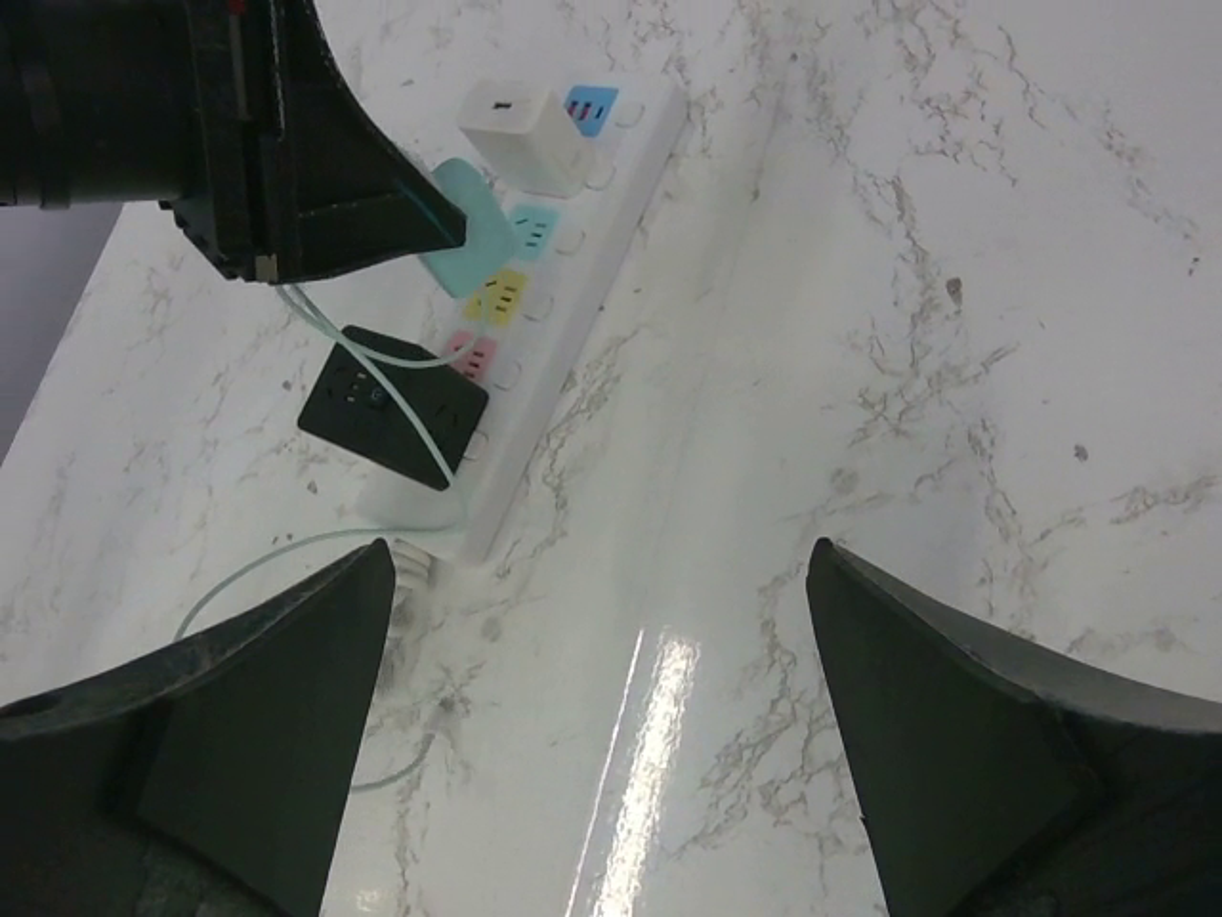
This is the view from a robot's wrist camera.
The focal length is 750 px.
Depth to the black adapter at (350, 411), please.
0.356m
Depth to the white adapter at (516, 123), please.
0.379m
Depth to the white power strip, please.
0.409m
